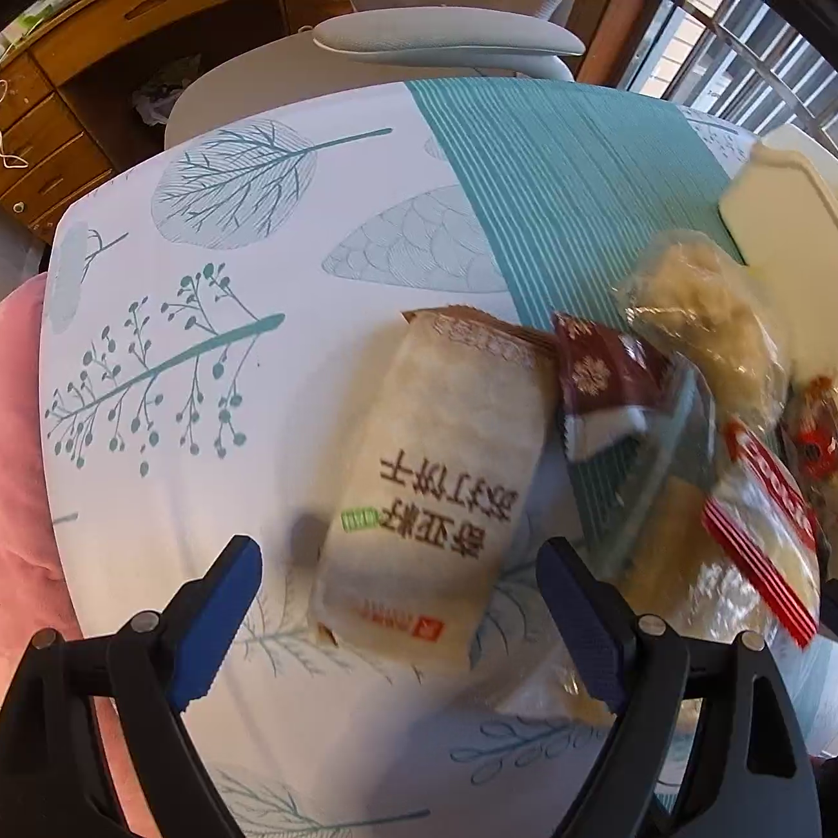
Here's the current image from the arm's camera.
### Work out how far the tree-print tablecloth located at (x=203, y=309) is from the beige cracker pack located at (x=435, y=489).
approximately 0.116 m

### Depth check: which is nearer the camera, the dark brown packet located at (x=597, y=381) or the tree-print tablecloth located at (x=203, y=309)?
the dark brown packet

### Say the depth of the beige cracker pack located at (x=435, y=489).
approximately 0.123 m

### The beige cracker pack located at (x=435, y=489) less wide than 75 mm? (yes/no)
yes

